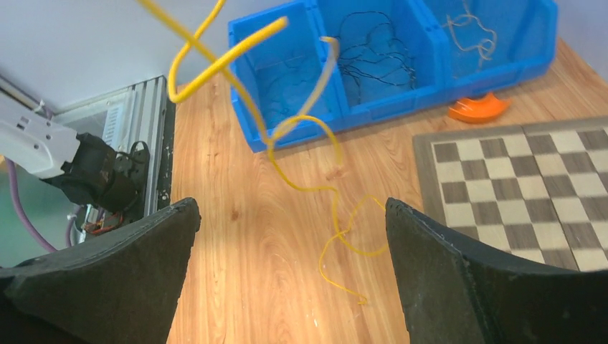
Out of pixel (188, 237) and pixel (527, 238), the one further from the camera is pixel (527, 238).
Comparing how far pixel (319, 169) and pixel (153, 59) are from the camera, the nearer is pixel (319, 169).
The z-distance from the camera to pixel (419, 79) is 49.8 centimeters.
